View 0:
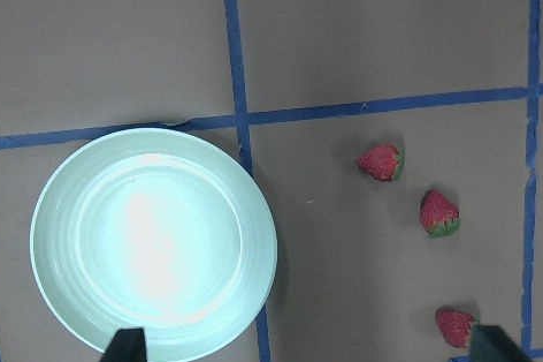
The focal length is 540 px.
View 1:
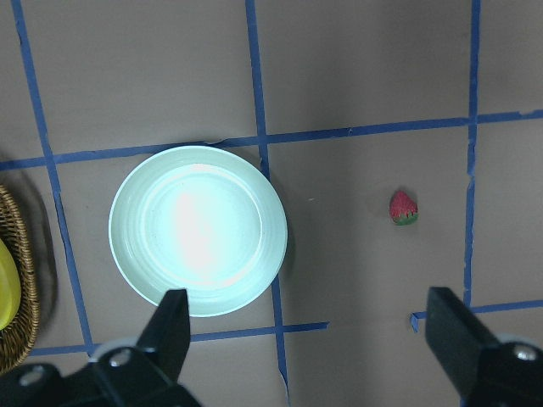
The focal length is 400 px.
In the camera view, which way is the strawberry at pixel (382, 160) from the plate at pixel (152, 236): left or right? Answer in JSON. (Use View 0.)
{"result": "right"}
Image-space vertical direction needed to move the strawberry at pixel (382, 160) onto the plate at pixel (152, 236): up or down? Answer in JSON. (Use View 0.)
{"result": "down"}
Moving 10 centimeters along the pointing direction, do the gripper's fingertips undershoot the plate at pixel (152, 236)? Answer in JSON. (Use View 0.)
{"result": true}
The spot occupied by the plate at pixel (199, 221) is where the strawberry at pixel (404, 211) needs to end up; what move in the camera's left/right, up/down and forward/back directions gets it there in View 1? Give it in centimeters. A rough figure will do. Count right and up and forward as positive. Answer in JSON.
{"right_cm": -23, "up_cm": -1, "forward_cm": 1}
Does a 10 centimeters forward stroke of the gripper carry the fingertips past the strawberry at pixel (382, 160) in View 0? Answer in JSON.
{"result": false}
